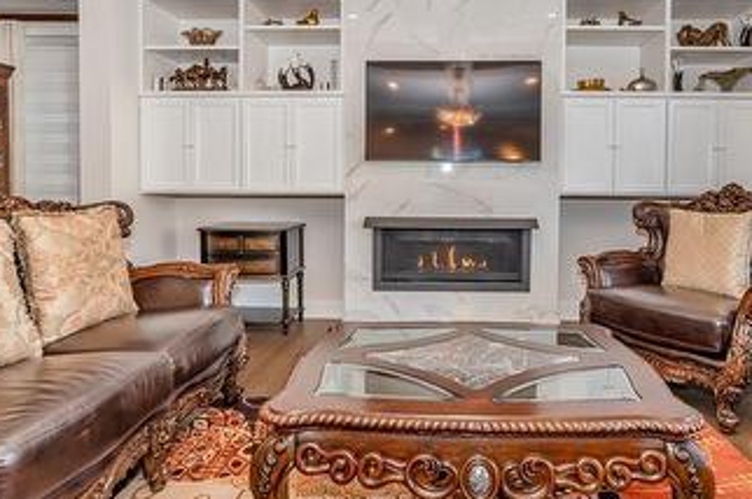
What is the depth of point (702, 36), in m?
4.336
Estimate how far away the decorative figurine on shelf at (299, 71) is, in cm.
441.8
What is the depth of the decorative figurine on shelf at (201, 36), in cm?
448.2
